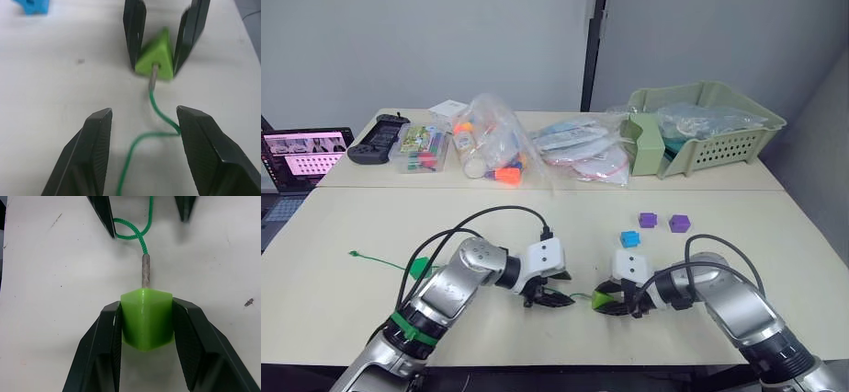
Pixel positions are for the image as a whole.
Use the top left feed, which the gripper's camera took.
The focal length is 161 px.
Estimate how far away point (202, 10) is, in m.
0.109
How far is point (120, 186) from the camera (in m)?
0.095
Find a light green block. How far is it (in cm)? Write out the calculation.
Pixel: (154, 57)
Edge pixels: (140, 54), (172, 54)
Size in the image = 172 - 140 = 32 px
Actual size ≈ 2.6 cm
Distance = focal length × actual size / size in the image = 161 × 2.6 / 32 = 13.1 cm
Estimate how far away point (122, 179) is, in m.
0.097
